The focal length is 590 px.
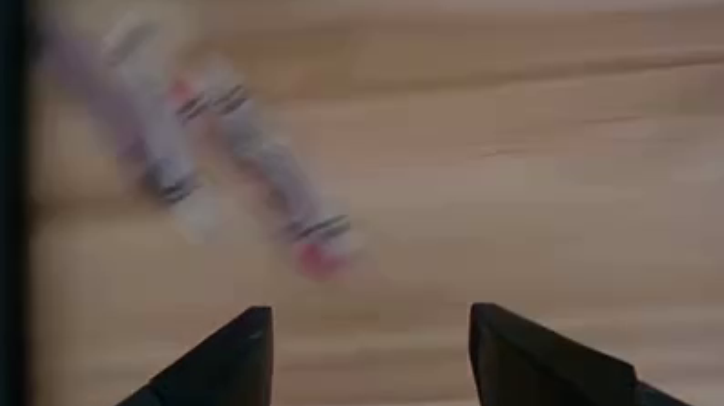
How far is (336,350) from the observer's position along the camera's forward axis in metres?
0.211

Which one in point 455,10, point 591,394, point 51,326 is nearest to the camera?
point 591,394

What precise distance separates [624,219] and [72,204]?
0.678ft

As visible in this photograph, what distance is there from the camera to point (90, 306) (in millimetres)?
212

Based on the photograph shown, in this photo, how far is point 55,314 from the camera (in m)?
0.211

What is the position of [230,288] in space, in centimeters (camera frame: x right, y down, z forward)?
(-4.9, 3.2, 21.4)

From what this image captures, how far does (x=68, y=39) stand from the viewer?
0.230 metres

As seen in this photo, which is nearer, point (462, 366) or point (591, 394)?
point (591, 394)

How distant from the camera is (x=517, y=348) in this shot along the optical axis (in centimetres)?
8.4

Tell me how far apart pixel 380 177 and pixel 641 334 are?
109mm

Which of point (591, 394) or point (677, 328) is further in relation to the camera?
point (677, 328)

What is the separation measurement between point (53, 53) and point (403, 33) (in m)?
0.139

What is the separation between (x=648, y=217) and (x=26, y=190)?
234 millimetres

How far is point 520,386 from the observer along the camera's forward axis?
0.083m

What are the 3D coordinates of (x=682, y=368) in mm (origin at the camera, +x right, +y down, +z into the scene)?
(113, 59, 213)

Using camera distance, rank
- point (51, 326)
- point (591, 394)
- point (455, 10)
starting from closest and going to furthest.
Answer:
point (591, 394), point (51, 326), point (455, 10)

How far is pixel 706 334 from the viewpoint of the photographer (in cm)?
21.6

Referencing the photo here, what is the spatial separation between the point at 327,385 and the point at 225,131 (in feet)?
0.335

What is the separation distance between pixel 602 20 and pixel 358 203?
0.118 metres

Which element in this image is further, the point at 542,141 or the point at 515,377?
the point at 542,141

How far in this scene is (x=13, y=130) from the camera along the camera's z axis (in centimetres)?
21.7

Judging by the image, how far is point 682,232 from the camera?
22.2 cm

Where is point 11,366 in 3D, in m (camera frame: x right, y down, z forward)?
(-0.124, 0.058, 0.198)
